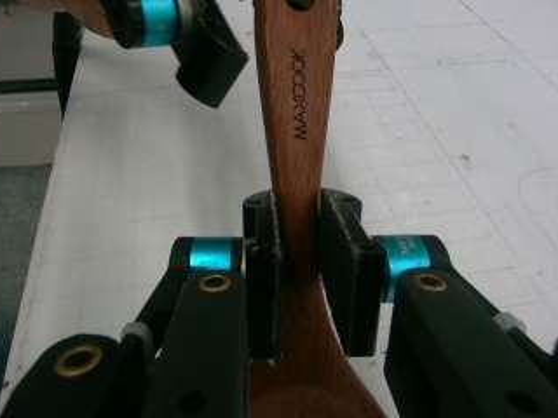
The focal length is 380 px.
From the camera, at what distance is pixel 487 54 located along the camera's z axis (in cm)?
33.7

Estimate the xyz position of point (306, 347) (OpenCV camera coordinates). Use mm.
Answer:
(7, 35, 95)

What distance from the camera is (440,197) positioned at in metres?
0.228

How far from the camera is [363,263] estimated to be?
0.075 metres

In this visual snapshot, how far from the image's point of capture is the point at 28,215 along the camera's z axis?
0.277 meters

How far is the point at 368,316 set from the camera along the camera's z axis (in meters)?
0.079

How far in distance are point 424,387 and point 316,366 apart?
3.5 cm

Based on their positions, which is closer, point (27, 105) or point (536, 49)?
point (536, 49)

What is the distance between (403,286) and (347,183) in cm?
16.6

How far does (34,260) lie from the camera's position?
0.184 metres

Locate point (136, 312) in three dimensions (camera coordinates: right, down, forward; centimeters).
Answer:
(-6.6, 4.8, 17.2)

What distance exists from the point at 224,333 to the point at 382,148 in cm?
21.9

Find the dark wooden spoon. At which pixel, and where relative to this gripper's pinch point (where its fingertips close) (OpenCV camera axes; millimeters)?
(295, 122), offset (1, -27, -20)

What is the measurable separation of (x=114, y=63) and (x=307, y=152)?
0.874 feet

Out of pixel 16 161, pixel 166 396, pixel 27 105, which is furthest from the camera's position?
pixel 27 105

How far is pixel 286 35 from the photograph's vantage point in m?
0.095

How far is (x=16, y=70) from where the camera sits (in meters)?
1.331
